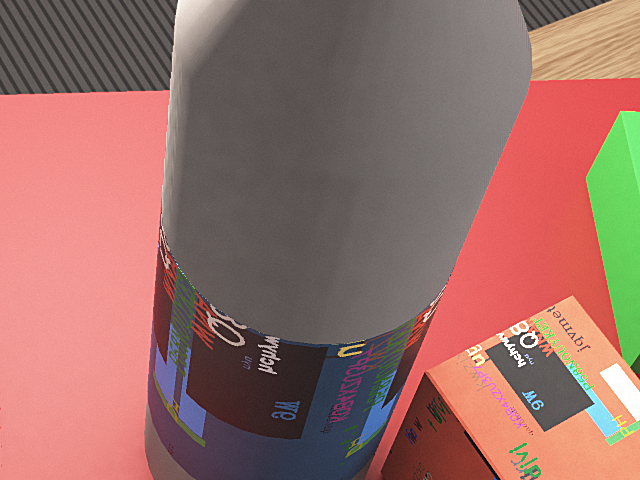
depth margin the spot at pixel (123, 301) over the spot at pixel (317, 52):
253 mm.
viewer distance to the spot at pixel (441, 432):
455 mm.
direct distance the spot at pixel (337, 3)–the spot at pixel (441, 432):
210 mm.
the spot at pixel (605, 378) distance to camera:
455 mm.
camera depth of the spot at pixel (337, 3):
283 mm.
